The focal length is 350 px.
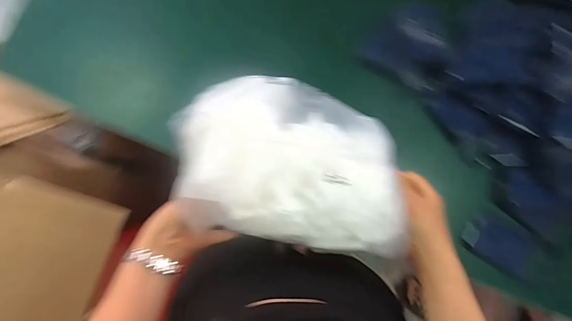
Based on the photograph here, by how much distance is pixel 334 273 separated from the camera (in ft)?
1.778

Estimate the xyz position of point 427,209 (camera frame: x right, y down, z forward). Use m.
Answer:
(0.182, 0.063, 0.443)

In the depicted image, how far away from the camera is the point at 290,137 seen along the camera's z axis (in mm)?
403

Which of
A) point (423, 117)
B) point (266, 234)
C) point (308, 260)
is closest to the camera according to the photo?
point (266, 234)

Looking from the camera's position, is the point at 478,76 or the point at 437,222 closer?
the point at 437,222

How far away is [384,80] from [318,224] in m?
0.431

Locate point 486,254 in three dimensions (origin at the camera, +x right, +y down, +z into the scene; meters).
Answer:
(0.348, 0.163, 0.593)

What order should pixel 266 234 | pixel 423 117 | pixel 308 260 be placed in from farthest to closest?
pixel 423 117, pixel 308 260, pixel 266 234

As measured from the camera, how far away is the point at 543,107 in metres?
0.552

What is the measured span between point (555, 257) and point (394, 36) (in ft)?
1.634

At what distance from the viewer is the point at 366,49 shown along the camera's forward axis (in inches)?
29.26

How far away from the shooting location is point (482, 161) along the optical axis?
0.593 metres

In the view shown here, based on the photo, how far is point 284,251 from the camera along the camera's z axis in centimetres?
56.5

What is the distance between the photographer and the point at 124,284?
38.6 centimetres

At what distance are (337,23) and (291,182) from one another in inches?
20.34

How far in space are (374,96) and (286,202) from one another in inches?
17.08

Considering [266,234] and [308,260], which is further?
[308,260]

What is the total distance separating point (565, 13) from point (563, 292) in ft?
1.538

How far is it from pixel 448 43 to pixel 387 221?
0.387m

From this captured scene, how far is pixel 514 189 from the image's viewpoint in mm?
594

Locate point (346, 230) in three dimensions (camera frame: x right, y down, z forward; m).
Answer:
(0.071, 0.082, 0.403)

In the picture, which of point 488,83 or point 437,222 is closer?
point 437,222

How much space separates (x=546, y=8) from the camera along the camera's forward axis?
1.853 feet
